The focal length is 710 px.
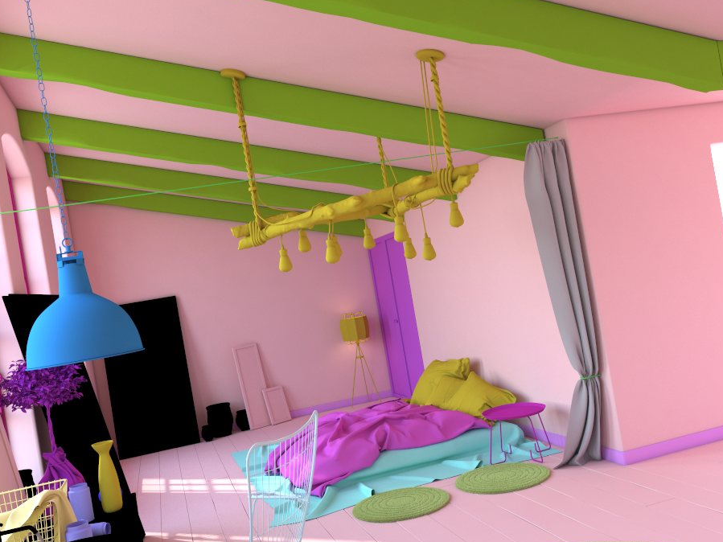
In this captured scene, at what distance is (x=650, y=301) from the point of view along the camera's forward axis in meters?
6.11

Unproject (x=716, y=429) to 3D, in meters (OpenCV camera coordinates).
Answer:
(3.07, 1.38, 6.19)

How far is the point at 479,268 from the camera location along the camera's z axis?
26.1 feet

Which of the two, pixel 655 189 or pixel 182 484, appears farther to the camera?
pixel 182 484

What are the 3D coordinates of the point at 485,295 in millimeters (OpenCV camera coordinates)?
(1373, 273, 7924)

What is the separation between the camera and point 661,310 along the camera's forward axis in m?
6.13

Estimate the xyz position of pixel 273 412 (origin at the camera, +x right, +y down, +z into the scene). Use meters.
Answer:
(-1.35, 2.17, 10.91)

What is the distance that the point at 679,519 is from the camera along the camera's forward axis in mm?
4596

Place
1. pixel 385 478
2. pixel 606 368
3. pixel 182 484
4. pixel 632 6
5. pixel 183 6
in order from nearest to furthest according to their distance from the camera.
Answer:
pixel 632 6 → pixel 183 6 → pixel 606 368 → pixel 385 478 → pixel 182 484

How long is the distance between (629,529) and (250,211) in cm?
787

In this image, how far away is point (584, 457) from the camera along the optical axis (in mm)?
6234

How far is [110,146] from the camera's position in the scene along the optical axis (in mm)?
7210

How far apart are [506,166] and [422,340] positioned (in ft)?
11.8

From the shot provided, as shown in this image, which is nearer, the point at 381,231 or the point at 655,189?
the point at 655,189

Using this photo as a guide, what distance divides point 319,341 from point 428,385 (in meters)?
3.30

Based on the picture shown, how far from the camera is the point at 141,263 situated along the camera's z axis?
10.8m

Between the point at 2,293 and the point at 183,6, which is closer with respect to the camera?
the point at 183,6

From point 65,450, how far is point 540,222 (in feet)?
13.5

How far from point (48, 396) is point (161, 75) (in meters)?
2.69

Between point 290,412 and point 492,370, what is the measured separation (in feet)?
13.9

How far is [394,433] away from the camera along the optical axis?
701cm

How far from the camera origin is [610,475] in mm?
5716

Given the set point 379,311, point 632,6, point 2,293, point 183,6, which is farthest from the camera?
point 379,311
